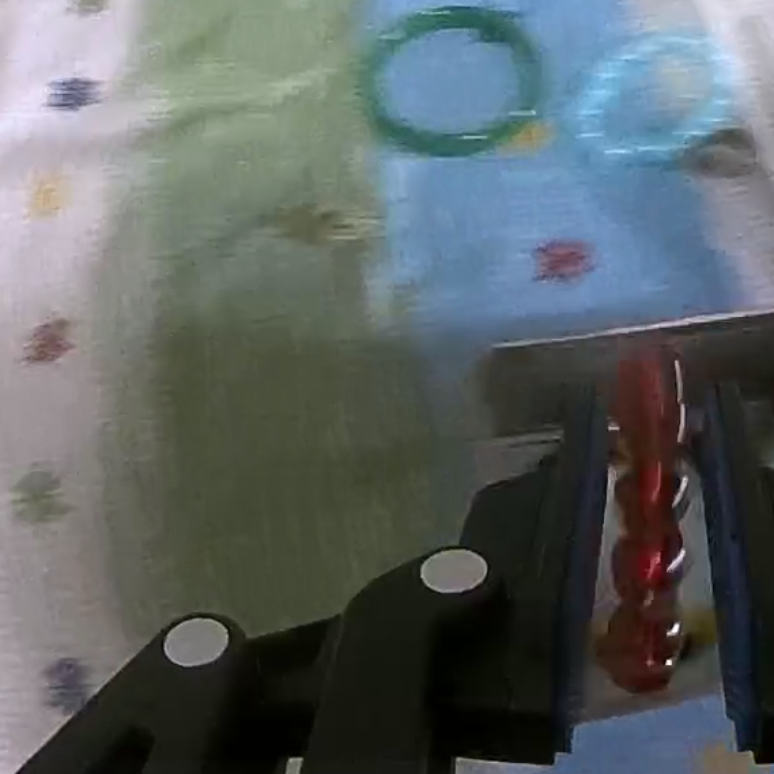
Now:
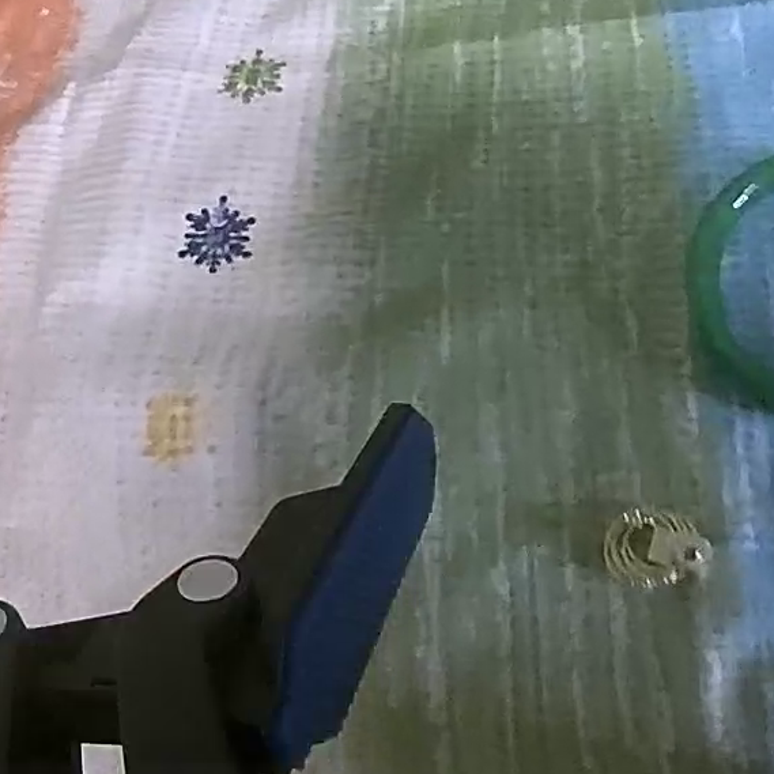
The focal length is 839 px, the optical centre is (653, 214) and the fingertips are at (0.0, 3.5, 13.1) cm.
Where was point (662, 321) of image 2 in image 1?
[347, 111]
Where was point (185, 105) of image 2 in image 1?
[45, 21]
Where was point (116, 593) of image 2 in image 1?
[7, 307]
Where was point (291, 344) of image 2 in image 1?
[120, 145]
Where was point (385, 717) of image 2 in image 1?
[175, 335]
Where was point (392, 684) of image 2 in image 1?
[181, 314]
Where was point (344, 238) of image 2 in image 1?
[152, 84]
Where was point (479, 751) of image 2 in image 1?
[232, 345]
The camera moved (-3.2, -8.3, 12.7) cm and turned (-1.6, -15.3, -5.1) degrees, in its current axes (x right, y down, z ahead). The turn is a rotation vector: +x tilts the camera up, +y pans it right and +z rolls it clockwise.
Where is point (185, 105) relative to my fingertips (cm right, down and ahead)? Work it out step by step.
Same point in image 1: (45, 21)
Lens distortion: too large to triangulate
Estimated depth ~ 23.2 cm
Right of the camera ~ -14.7 cm
Down from the camera ~ -3.4 cm
From the fingertips = (right, down, depth) - fingertips = (-14.7, -3.4, 23.2) - (0.0, 3.5, 13.1) = (-14.7, -6.9, 10.1) cm
If I closed now, would that point be between the fingertips? no
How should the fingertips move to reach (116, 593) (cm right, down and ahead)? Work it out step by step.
Same point in image 1: (7, 307)
Lens distortion: too large to triangulate
Estimated depth ~ 15.6 cm
Right of the camera ~ -12.9 cm
Down from the camera ~ 9.1 cm
From the fingertips = (right, down, depth) - fingertips = (-12.9, 9.1, 15.6) - (0.0, 3.5, 13.1) = (-12.9, 5.6, 2.5) cm
If I closed now, would that point be between the fingertips? no
